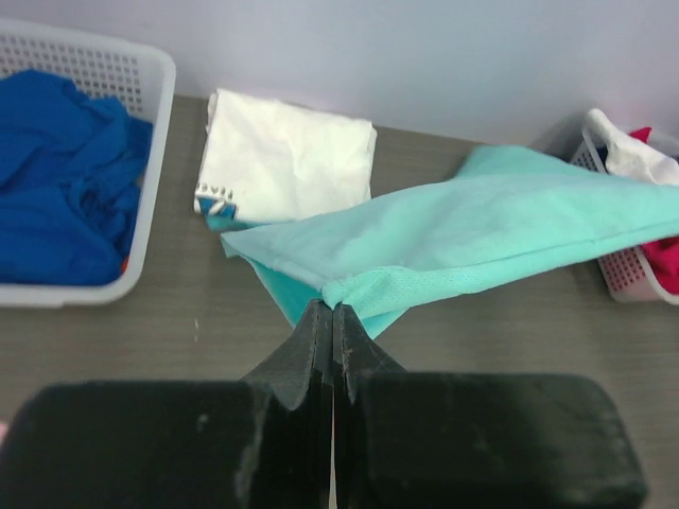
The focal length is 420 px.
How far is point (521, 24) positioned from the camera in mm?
578

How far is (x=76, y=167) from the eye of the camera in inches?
17.86

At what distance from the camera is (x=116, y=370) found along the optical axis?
1.479 feet

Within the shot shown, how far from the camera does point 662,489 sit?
581mm

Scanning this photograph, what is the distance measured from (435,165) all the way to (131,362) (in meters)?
0.559

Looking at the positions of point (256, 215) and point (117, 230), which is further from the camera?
point (256, 215)

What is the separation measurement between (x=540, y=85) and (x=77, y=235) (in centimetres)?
70.0

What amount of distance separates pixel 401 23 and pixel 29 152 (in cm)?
48.2

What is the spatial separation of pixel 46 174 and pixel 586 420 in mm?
550

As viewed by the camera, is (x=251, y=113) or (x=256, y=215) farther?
(x=251, y=113)

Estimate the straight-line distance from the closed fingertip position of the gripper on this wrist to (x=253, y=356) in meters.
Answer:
0.379

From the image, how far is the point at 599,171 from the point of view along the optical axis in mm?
694

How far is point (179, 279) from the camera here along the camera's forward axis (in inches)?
20.26

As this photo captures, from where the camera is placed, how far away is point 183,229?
54.5 cm

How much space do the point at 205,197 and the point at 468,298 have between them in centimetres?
40.2

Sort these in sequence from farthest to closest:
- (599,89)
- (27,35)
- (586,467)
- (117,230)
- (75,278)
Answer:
1. (599,89)
2. (27,35)
3. (117,230)
4. (75,278)
5. (586,467)

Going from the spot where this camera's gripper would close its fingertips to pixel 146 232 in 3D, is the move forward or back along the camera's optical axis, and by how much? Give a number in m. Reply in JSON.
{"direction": "forward", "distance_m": 0.272}

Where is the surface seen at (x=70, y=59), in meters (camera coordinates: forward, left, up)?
(0.520, 0.341, 0.249)

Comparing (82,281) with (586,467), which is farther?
(82,281)

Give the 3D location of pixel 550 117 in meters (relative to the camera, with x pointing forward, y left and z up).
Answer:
(0.748, -0.379, 0.253)

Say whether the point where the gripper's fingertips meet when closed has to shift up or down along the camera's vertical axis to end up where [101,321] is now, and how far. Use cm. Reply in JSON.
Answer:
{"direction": "down", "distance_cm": 5.5}

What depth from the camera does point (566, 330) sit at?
65.5 cm

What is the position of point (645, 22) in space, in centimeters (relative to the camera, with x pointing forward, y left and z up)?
(58.9, -43.5, 33.4)

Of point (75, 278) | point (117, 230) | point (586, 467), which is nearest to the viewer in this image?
point (586, 467)

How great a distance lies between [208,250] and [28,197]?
19.9 centimetres

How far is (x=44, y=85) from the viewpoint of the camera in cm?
48.2

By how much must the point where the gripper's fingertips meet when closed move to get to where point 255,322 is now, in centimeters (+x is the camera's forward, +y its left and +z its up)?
(36.9, 10.3, -6.4)
